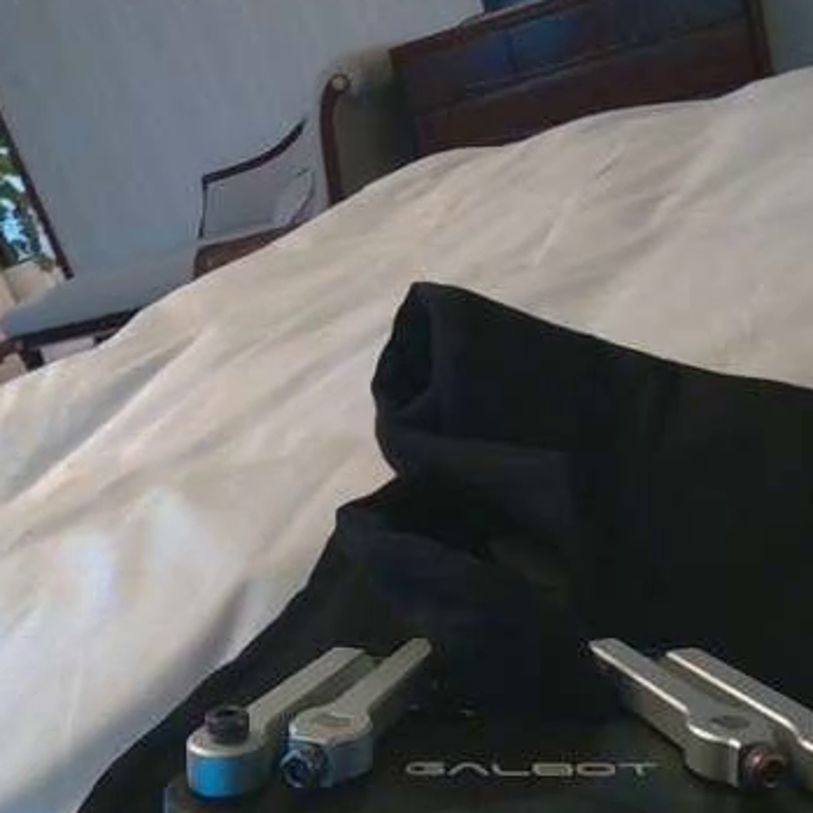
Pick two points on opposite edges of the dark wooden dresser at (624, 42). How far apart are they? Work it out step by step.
Actual size ≈ 113.5 cm
Opposite edges: (406, 102), (761, 5)
Size in the image = sqrt((761 - 406)^2 + (102 - 5)^2) = 368 px
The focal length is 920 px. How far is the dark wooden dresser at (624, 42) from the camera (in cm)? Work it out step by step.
Depth = focal length * actual size / size in the image = 920 * 113.5 / 368 = 283.8 cm
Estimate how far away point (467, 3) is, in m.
3.33
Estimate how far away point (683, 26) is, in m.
2.70
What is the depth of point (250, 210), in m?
3.82
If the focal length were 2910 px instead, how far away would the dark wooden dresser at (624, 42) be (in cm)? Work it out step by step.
Depth = focal length * actual size / size in the image = 2910 * 113.5 / 368 = 897.5 cm
